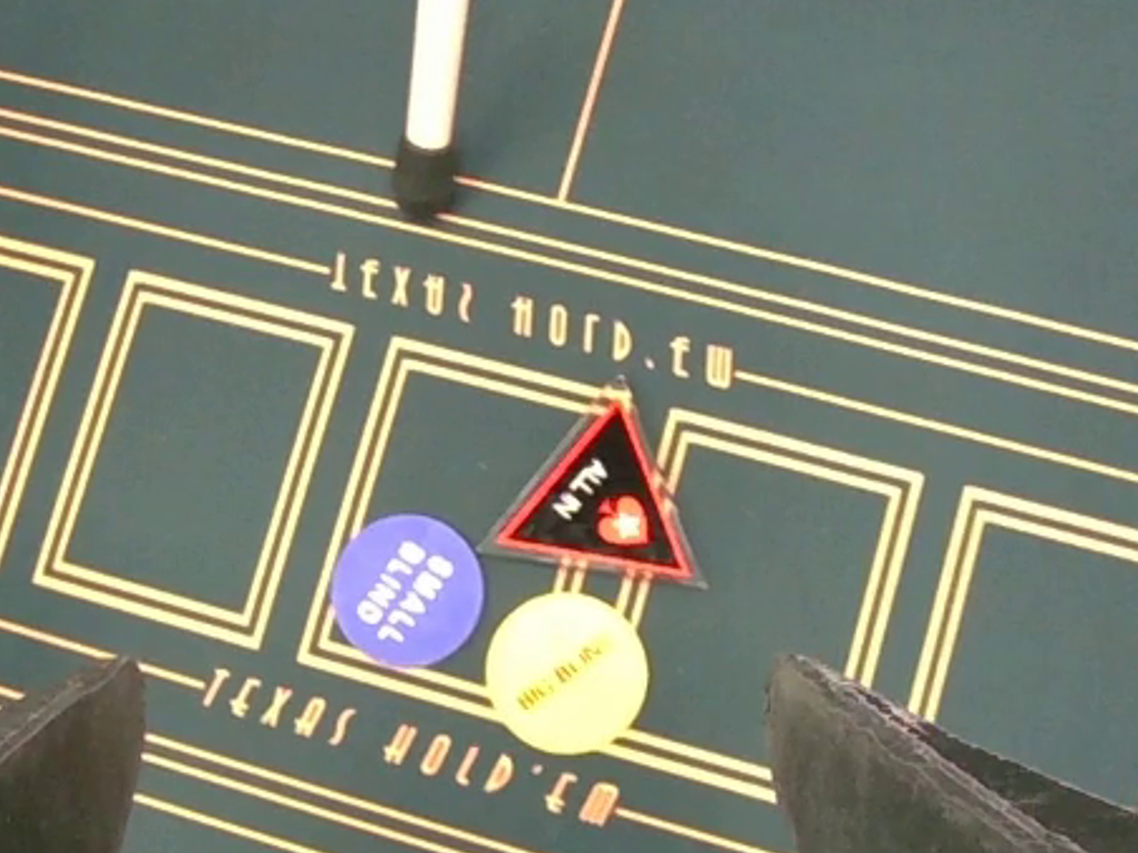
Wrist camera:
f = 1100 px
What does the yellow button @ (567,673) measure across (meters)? 0.050 m
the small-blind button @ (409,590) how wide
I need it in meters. 0.048 m
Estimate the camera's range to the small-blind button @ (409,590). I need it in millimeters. 340 mm
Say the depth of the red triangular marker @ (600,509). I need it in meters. 0.334 m
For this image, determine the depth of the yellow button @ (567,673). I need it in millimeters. 333 mm
